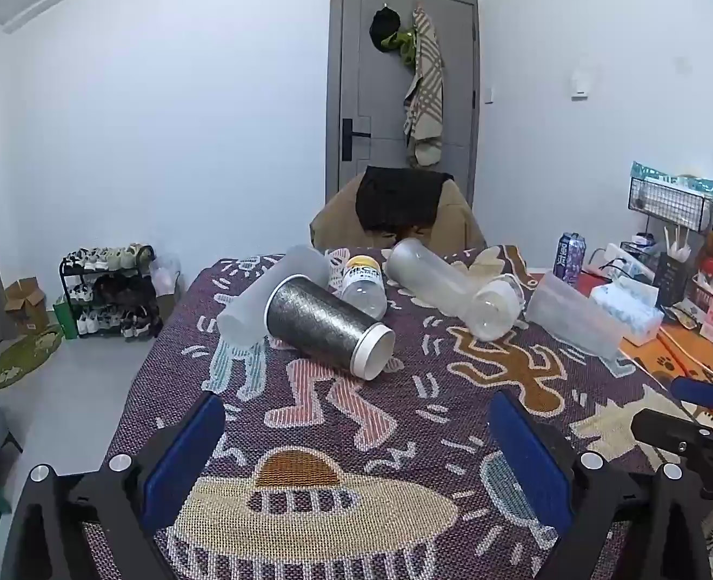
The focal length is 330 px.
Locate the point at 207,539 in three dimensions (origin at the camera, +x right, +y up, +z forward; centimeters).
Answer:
(-10.7, -17.8, 17.1)

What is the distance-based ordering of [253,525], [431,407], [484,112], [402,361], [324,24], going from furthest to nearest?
1. [484,112]
2. [324,24]
3. [402,361]
4. [431,407]
5. [253,525]

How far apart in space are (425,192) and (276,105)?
3.372 ft

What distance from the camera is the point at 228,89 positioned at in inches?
56.37

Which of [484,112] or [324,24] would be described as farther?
[484,112]

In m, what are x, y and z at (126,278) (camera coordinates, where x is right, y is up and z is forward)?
(-1.310, 0.077, 1.570)

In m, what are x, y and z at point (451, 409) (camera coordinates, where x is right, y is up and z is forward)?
(0.097, -0.121, 0.312)

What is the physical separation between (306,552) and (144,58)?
2.13 meters

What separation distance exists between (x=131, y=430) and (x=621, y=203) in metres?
1.37

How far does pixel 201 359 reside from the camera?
0.37 metres

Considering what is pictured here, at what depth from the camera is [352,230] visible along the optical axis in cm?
115.4

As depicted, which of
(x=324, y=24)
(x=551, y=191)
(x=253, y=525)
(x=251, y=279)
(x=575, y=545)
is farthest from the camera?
(x=324, y=24)

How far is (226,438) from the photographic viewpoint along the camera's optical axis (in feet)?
0.88

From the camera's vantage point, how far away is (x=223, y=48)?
52.14 inches

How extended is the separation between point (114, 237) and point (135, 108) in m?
0.77

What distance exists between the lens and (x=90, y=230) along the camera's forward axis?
1528mm

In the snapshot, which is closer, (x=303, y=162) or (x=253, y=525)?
(x=253, y=525)

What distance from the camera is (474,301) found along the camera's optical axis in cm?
43.1

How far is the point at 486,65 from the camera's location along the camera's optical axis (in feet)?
4.97

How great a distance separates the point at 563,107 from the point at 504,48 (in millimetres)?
596

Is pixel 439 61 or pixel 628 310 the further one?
pixel 439 61

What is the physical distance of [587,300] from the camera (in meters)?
0.41

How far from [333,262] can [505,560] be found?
0.53 meters
